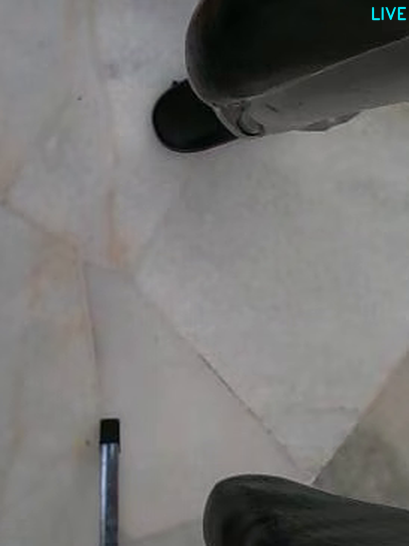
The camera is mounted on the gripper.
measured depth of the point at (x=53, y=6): 59.8 centimeters
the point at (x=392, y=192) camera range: 65.7 centimeters
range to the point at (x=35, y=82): 60.3 centimeters
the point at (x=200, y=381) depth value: 66.4 centimeters
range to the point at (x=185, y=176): 63.1 centimeters
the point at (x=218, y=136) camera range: 59.6 centimeters
